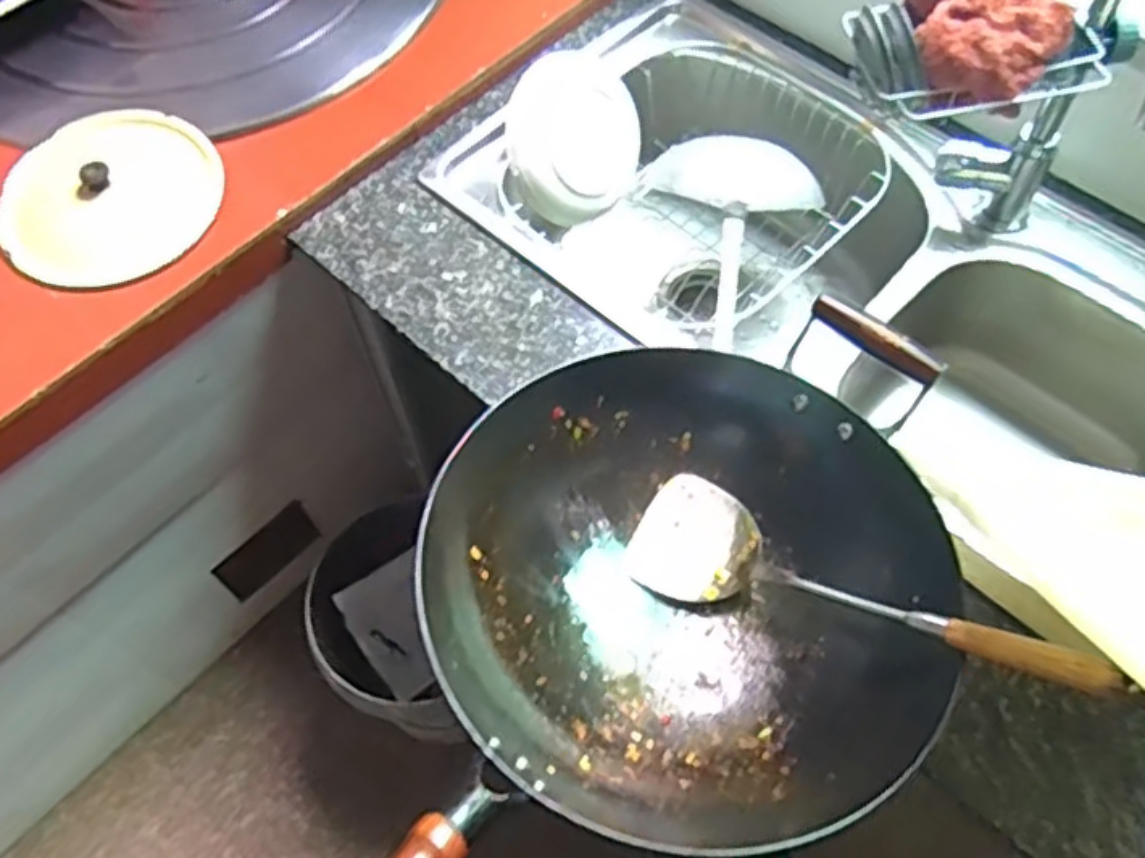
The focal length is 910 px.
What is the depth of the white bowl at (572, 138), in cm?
100.4
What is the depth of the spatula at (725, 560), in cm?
62.5
